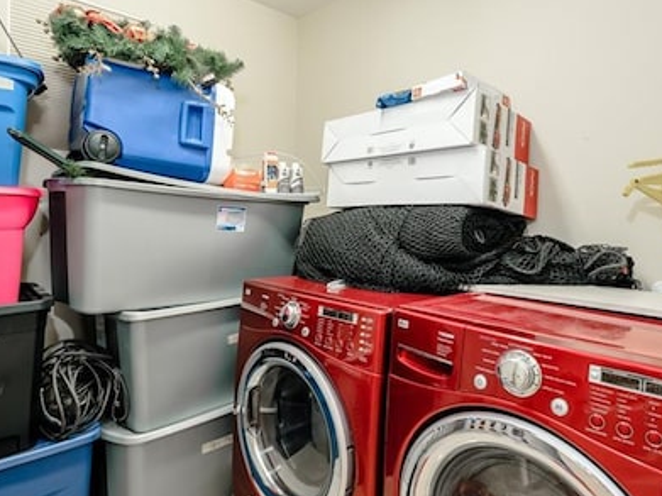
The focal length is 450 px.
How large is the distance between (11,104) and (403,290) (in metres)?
1.30

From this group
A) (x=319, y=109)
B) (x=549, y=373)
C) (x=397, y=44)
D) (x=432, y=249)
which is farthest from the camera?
(x=319, y=109)

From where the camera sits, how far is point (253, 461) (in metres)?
1.42

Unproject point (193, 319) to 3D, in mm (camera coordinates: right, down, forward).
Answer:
(-481, 244, 1586)

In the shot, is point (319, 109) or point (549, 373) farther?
point (319, 109)

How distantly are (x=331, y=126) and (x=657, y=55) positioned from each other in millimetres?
1117

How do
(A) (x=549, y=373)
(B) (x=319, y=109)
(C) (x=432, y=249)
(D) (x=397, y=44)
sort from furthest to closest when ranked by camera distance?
(B) (x=319, y=109) > (D) (x=397, y=44) > (C) (x=432, y=249) > (A) (x=549, y=373)

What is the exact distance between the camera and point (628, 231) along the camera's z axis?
1.47 meters

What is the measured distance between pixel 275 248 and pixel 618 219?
1.25 m

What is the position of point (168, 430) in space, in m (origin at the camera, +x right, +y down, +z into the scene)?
(-0.54, 0.60, 1.53)

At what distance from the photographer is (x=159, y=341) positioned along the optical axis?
1507mm

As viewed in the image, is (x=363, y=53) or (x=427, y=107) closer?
(x=427, y=107)

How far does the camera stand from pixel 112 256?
4.59 feet

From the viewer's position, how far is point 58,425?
1.37 m

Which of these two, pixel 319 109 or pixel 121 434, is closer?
pixel 121 434

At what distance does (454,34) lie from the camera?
1.88 meters

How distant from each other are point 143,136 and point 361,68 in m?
1.24

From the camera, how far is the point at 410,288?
138 cm

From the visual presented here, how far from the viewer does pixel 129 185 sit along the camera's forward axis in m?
1.39

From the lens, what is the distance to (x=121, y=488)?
154cm

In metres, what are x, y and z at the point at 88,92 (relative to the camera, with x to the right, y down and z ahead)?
(-0.79, -0.51, 1.43)

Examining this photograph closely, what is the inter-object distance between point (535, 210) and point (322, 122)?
1.28 metres

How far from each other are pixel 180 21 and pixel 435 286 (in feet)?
5.99
